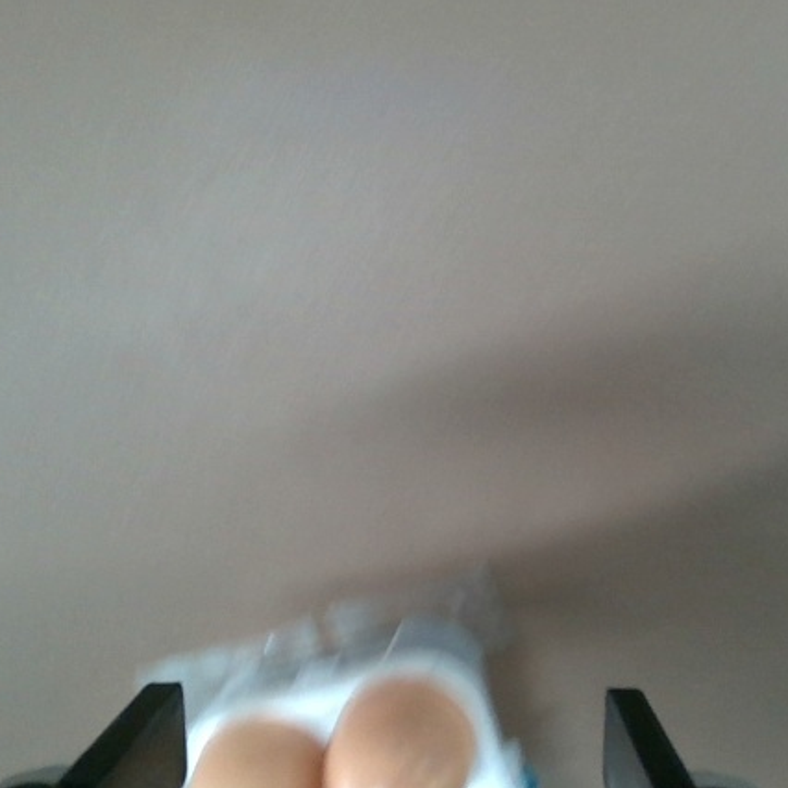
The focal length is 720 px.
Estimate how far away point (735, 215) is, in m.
0.217
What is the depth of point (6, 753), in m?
0.259
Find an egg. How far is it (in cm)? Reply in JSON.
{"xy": [400, 753], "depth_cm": 18.7}
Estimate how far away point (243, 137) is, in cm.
21.8
